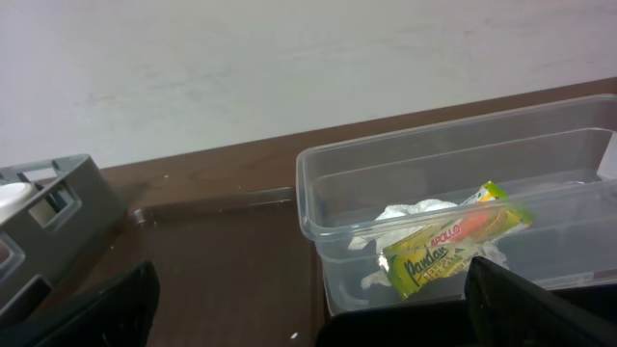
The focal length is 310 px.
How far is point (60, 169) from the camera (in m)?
0.465
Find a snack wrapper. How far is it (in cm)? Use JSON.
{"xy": [425, 258], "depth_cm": 26.1}
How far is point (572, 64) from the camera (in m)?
0.549
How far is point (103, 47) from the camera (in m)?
0.552
